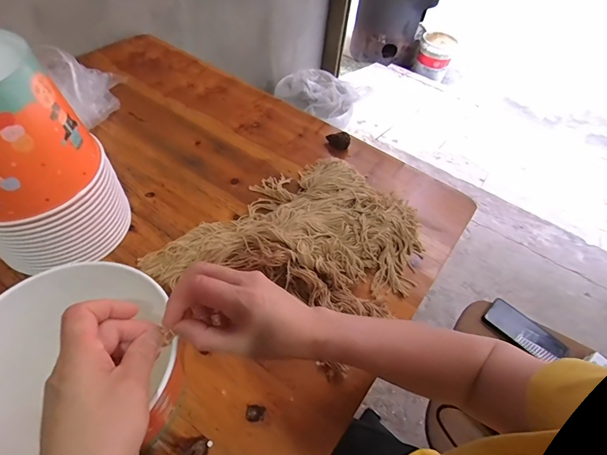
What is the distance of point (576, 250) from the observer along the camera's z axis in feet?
4.748

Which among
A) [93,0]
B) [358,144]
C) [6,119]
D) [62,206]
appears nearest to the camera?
[6,119]

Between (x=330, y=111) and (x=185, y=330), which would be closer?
(x=185, y=330)

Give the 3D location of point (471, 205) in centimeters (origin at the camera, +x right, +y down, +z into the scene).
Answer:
(28.2, -3.8, 59.6)

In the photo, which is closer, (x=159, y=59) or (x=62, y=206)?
(x=62, y=206)

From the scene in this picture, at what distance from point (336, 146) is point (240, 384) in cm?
43.2

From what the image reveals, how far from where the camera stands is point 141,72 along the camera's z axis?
0.760m

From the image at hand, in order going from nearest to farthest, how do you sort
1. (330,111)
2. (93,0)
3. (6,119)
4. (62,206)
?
(6,119), (62,206), (93,0), (330,111)

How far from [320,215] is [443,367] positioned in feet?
0.792

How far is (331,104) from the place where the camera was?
1258mm

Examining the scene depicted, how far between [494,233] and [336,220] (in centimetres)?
125.1

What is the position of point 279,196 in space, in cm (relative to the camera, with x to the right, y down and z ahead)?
(-3.8, -5.0, 55.8)

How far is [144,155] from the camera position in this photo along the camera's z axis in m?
0.599

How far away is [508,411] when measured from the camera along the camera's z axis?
1.111ft

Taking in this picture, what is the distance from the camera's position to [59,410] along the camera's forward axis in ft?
0.667

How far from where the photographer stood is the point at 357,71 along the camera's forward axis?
2531 mm

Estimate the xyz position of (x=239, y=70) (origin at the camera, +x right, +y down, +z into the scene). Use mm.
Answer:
(-207, -509, 1153)

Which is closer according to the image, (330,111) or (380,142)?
(330,111)

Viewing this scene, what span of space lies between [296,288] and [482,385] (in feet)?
0.720

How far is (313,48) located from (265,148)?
964 millimetres

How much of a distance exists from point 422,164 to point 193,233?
1.483 meters

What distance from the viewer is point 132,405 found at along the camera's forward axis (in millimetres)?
218

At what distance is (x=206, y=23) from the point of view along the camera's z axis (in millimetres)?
987
